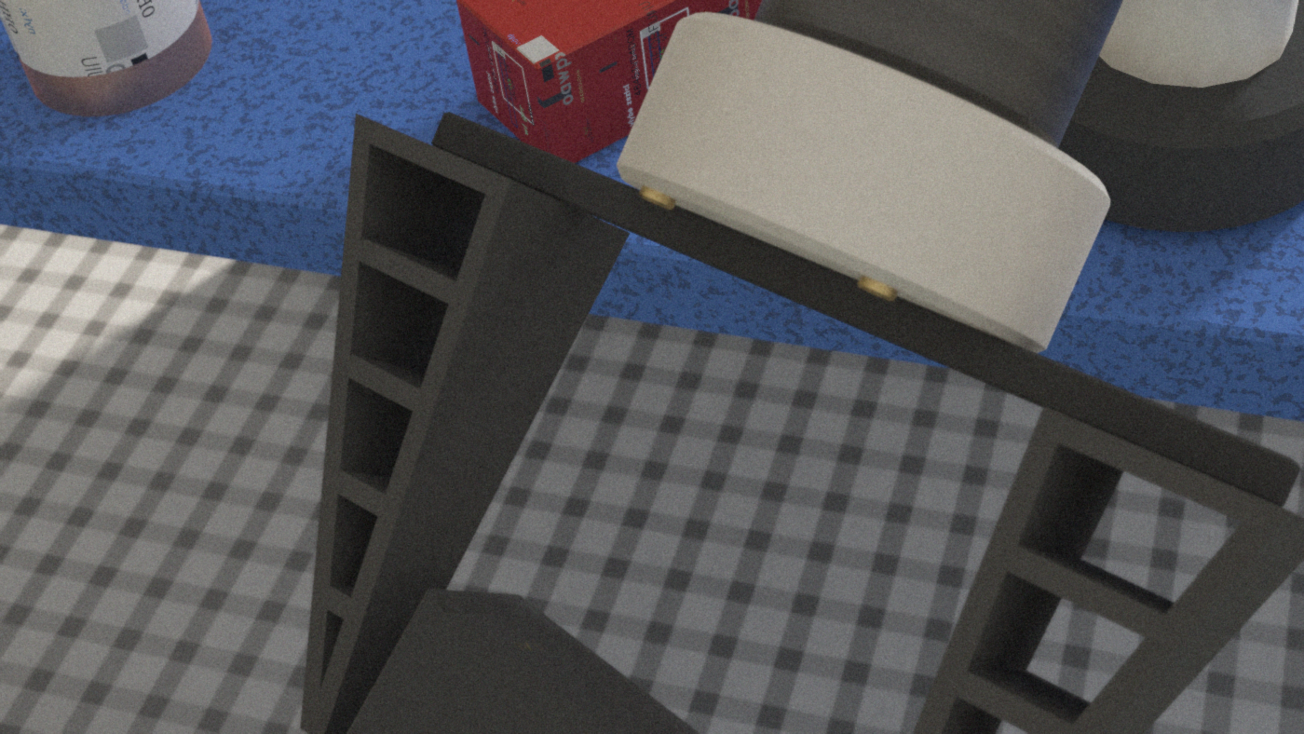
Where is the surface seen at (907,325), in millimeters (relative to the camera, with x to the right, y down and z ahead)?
(34, -5, 236)

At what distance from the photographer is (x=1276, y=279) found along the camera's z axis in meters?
0.44

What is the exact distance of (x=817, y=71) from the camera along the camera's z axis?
217 millimetres

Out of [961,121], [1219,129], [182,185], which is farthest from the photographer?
[182,185]

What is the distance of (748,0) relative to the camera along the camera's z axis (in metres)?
0.50

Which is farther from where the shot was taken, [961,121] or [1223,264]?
[1223,264]

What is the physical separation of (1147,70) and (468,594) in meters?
0.26

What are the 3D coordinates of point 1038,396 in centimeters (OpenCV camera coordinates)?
(4.9, 0.4, 22.7)

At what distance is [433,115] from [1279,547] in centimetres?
35.3

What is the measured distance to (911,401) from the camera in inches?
59.24

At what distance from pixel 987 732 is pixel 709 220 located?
0.08 metres

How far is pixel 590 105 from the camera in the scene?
489 millimetres

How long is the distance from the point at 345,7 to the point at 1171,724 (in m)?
0.93

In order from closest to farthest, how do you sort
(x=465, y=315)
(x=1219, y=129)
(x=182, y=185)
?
(x=465, y=315)
(x=1219, y=129)
(x=182, y=185)

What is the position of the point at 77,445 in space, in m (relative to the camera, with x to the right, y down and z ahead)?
(-0.502, 0.069, 1.568)

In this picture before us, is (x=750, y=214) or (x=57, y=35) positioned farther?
(x=57, y=35)

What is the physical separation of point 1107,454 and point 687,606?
1.19m

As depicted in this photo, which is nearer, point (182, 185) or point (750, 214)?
point (750, 214)

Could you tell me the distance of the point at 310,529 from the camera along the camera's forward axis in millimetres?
1476

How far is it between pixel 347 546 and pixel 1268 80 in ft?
0.91

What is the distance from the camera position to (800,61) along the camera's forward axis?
218 mm

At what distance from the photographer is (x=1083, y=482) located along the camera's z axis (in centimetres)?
22.7

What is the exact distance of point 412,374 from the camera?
272mm
